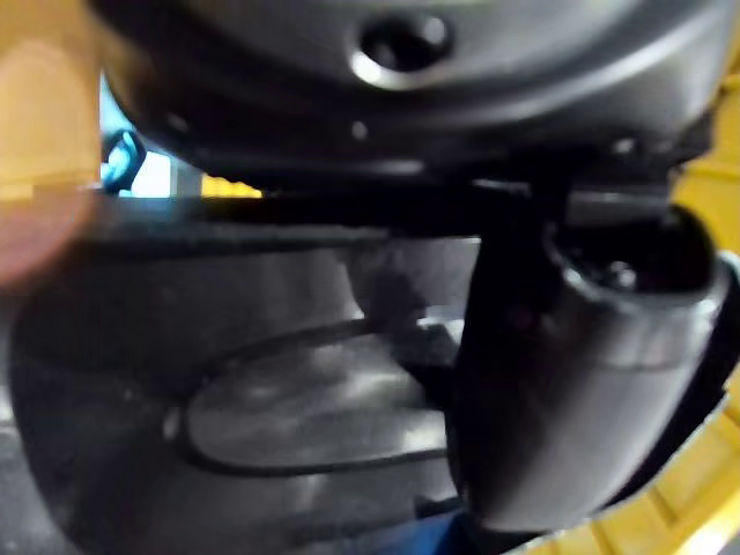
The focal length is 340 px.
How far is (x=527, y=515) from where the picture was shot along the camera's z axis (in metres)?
0.07

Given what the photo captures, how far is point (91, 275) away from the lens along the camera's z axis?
2.37 inches

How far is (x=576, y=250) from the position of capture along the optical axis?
5.0 centimetres

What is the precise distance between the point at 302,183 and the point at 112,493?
79 mm

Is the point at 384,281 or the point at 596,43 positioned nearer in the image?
the point at 596,43

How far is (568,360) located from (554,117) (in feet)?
0.12

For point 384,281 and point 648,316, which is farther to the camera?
point 384,281

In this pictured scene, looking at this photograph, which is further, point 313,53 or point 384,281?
point 384,281

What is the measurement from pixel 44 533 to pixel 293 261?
0.08 metres

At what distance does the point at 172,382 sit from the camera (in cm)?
7.2

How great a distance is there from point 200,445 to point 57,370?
3.2 centimetres

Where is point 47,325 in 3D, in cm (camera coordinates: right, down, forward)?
(-6.1, 0.5, 6.1)

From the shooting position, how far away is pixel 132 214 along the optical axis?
0.198ft

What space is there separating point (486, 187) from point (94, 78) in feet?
0.42

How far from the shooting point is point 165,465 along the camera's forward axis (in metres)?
0.08

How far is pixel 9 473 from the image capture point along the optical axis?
2.55 inches

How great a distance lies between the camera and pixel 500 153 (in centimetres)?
5.4

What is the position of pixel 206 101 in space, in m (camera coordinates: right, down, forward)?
(-0.026, -0.028, 0.049)

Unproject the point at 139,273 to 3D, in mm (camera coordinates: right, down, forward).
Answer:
(-44, -5, 62)

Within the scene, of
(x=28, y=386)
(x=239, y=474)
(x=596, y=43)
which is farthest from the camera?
(x=239, y=474)

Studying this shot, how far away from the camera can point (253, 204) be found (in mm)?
65

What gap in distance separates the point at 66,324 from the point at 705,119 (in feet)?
0.37

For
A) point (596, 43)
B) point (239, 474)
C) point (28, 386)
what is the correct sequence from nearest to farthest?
point (596, 43), point (28, 386), point (239, 474)
